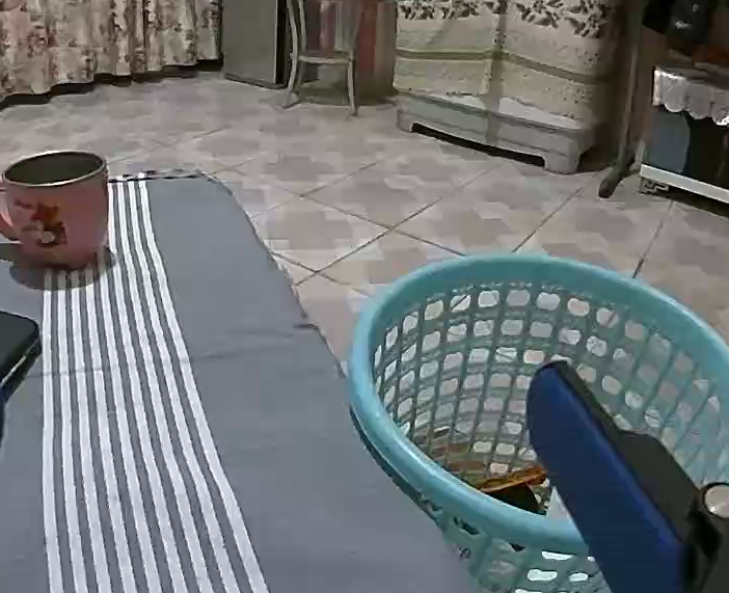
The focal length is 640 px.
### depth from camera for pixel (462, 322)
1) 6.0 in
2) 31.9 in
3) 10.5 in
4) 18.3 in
4

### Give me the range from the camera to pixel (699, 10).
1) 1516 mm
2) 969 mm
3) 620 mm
1

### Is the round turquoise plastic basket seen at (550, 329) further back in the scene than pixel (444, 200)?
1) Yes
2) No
2

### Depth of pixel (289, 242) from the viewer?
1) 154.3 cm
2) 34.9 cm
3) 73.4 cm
1

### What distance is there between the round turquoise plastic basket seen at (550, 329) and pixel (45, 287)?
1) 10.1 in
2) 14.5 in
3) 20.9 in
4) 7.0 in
2

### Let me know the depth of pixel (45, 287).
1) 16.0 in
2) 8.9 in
1

